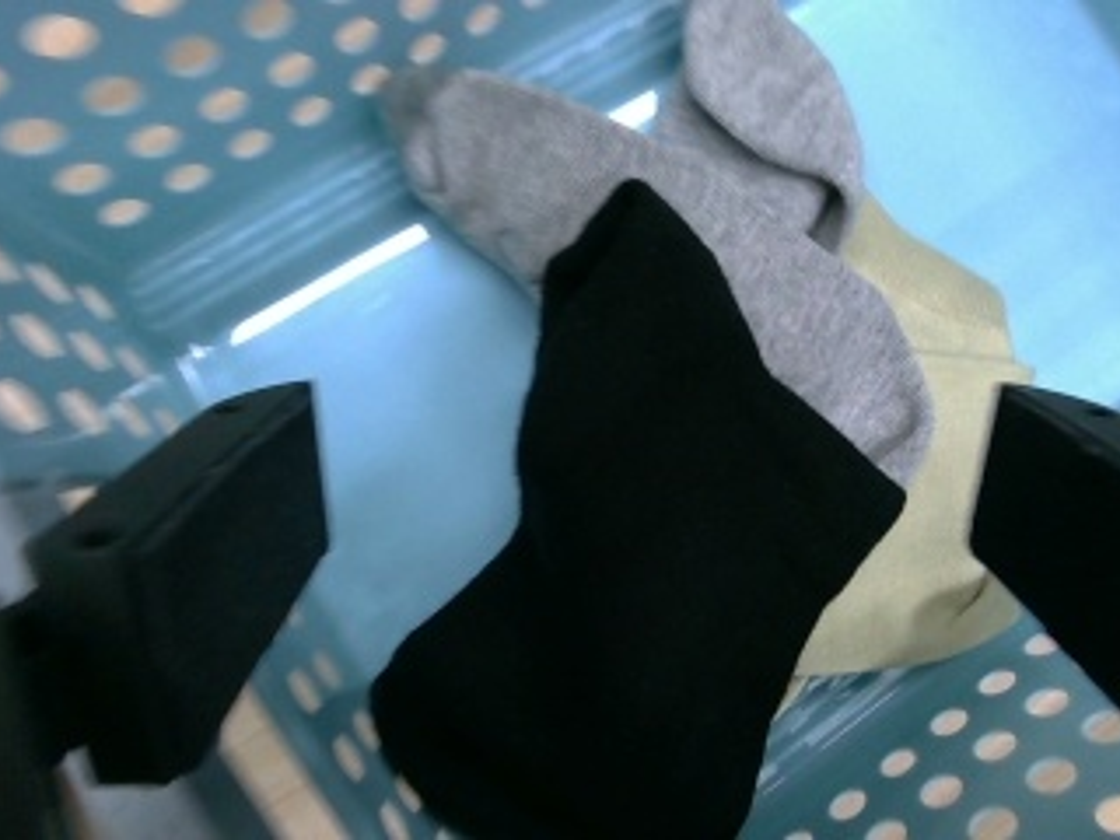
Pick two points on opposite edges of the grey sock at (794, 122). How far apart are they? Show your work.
True size: about 5.1 cm
Edges: (684, 48), (858, 166)
Apparent size = sqrt((858 - 684)^2 + (166 - 48)^2) = 210 px
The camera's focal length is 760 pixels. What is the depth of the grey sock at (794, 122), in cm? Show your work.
Distance from the camera = focal length * true size / apparent size = 760 * 5.1 / 210 = 18.5 cm
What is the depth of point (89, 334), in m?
0.145
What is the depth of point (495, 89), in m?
0.164
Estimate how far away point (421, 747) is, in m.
0.156
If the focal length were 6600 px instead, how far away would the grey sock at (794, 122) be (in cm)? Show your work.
Distance from the camera = focal length * true size / apparent size = 6600 * 5.1 / 210 = 160.3 cm
